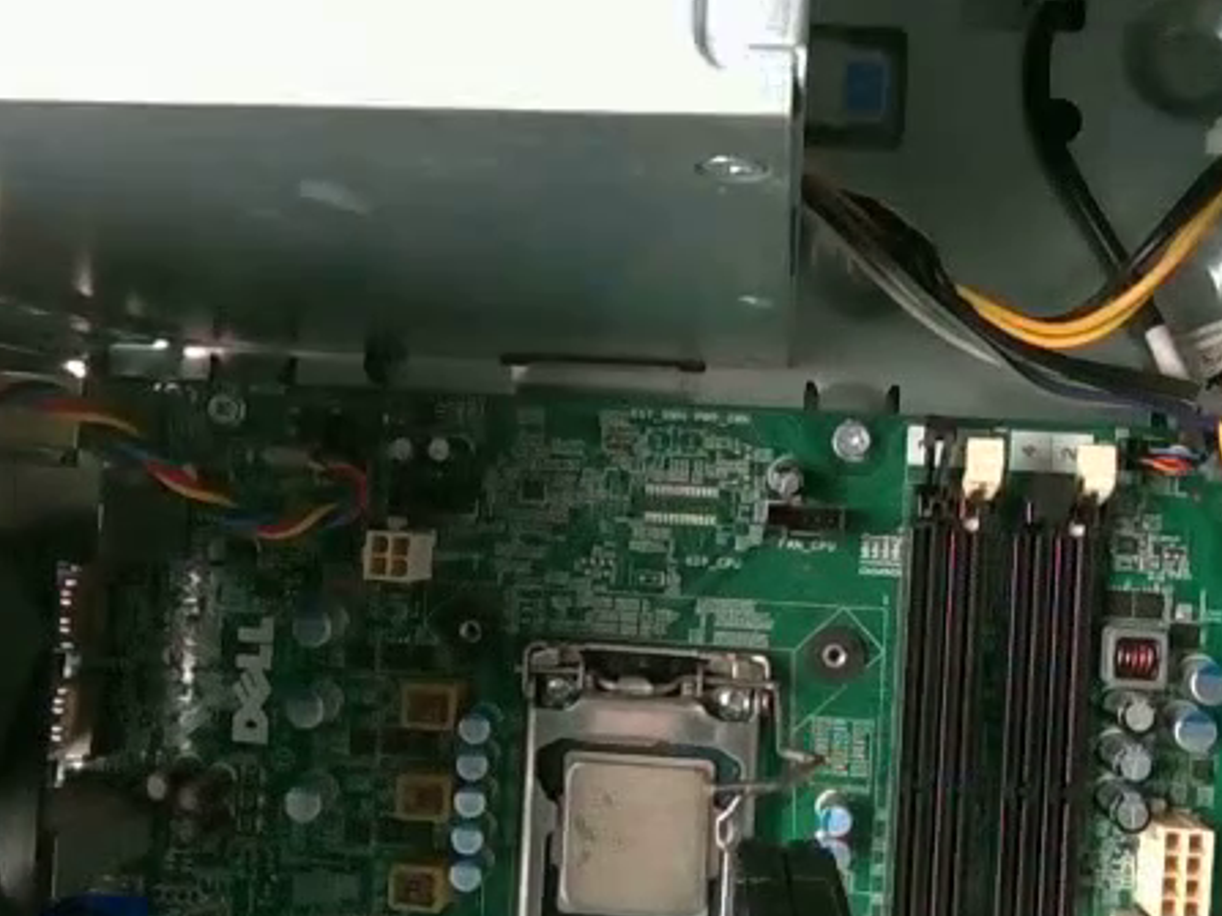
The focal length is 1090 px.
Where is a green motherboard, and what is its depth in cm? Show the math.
Pixel: (318, 704)
Edge pixels: (100, 747), (898, 771)
Size in pixels = √((898 - 100)² + (771 - 747)²) = 798 px
Actual size ≈ 16.8 cm
Distance = focal length × actual size / size in pixels = 1090 × 16.8 / 798 = 22.9 cm
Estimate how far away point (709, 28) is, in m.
0.08
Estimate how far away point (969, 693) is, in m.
0.21
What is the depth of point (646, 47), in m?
0.08
